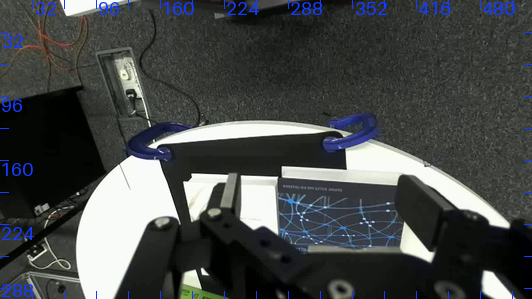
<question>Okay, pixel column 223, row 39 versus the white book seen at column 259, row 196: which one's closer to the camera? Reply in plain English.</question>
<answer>Of pixel column 223, row 39 and the white book seen at column 259, row 196, the lower depth value goes to the white book seen at column 259, row 196.</answer>
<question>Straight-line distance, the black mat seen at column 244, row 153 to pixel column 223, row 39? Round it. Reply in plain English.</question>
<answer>The distance of the black mat seen at column 244, row 153 from pixel column 223, row 39 is about 81cm.</answer>
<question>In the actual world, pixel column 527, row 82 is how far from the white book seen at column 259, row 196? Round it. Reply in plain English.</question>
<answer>The actual distance between pixel column 527, row 82 and the white book seen at column 259, row 196 is close to 111cm.</answer>
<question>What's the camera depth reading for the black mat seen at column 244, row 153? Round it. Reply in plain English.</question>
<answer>The black mat seen at column 244, row 153 lies at roughly 54cm from the camera.</answer>
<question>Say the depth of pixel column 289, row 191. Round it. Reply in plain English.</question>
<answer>In camera coordinates, pixel column 289, row 191 has a depth of 49cm.</answer>
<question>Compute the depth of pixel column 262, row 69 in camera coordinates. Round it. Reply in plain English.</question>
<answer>Seen from the camera, pixel column 262, row 69 lies at a depth of 120cm.</answer>
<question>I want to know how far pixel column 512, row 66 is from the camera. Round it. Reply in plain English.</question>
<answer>Pixel column 512, row 66 sits 100cm from the camera.</answer>
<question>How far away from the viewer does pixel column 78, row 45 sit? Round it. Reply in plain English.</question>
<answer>From the lens, pixel column 78, row 45 is about 138cm away.</answer>
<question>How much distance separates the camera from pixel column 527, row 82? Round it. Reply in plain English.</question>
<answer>From the viewpoint of this photo, pixel column 527, row 82 is 101cm away.</answer>
